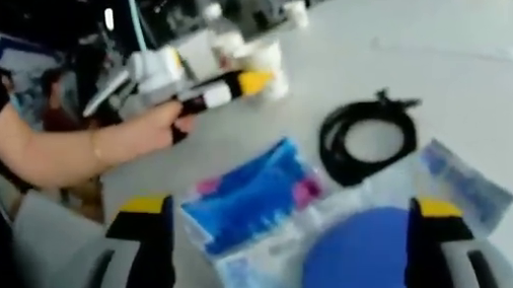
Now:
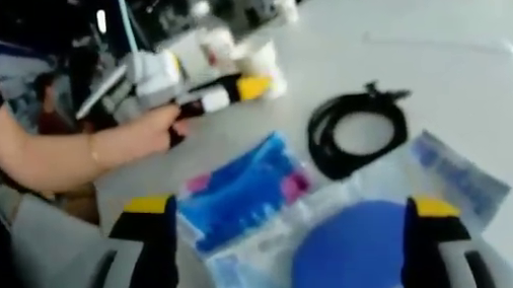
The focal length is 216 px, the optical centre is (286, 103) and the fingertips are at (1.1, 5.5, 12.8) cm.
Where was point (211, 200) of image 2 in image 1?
[222, 203]
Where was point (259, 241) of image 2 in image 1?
[269, 246]
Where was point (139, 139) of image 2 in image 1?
[142, 135]
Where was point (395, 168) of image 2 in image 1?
[405, 176]
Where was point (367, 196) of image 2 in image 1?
[377, 202]
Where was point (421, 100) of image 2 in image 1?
[430, 109]
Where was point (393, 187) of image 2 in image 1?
[403, 194]
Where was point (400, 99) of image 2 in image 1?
[410, 107]
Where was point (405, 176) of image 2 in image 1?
[414, 184]
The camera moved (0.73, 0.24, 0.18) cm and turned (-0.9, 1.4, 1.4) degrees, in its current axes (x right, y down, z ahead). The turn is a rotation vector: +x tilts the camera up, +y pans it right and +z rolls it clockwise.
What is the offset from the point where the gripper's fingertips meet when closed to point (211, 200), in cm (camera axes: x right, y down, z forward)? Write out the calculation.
Match in image 1: (222, 203)
Lens distortion: too large to triangulate
Depth ≈ 17.3 cm
Right of the camera ≈ -6.8 cm
Down from the camera ≈ 8.8 cm
From the fingertips = (right, down, depth) − fingertips = (-6.8, 8.8, 17.3) − (1.1, 5.5, 12.8) = (-7.9, 3.3, 4.5) cm
Would closing now pinch that exact spot? no
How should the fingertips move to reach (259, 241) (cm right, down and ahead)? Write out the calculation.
Match in image 1: (269, 246)
Lens distortion: too large to triangulate
Depth ≈ 13.8 cm
Right of the camera ≈ -2.1 cm
Down from the camera ≈ 10.5 cm
From the fingertips = (right, down, depth) − fingertips = (-2.1, 10.5, 13.8) − (1.1, 5.5, 12.8) = (-3.2, 5.0, 1.0) cm
Would closing now pinch that exact spot? no
